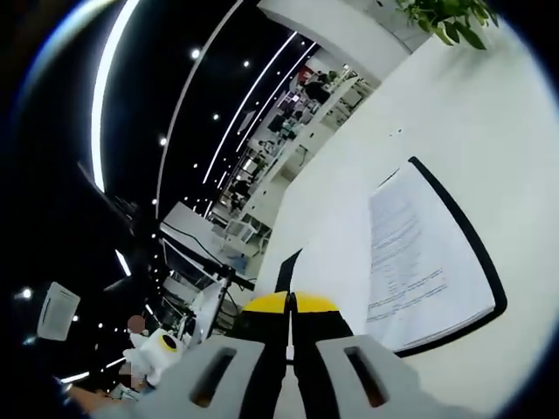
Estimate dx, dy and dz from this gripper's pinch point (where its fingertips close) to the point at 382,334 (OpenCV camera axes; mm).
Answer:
(108, 80, 37)

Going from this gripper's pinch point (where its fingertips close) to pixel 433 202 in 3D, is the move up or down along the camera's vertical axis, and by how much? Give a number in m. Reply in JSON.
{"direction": "up", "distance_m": 0.078}

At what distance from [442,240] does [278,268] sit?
508 mm

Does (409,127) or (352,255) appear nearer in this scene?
(352,255)

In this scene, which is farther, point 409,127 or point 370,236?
point 409,127

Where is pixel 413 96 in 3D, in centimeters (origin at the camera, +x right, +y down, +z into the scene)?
(39.0, -36.4, 37.9)

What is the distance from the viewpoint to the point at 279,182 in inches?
113.29

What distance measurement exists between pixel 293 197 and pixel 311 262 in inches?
21.61

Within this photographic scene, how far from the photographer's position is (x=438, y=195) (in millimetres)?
201

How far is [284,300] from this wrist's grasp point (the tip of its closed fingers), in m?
0.033

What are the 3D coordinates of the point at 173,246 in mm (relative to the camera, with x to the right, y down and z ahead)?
(-368, 104, 510)

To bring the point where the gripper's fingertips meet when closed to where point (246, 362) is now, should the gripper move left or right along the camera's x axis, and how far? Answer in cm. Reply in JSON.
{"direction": "left", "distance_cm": 1.7}

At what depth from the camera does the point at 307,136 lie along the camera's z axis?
7.268ft

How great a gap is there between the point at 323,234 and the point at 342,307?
22.2 cm

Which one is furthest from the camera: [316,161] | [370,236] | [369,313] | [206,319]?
[316,161]

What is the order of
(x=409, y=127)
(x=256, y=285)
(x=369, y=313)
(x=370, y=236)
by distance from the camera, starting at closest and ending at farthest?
(x=369, y=313), (x=370, y=236), (x=409, y=127), (x=256, y=285)

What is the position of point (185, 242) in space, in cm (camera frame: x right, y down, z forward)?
(-262.6, 71.8, 423.1)

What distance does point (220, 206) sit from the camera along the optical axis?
503.8 centimetres

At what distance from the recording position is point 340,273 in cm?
30.9

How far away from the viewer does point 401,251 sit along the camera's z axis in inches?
8.42

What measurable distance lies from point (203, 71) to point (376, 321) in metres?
4.001

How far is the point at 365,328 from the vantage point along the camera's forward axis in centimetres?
19.0

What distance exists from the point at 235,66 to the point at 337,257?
177.04 inches

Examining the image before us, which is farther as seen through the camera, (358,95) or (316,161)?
(358,95)

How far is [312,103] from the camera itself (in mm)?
4116

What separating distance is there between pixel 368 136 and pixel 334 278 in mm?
483

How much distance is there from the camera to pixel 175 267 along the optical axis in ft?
2.228
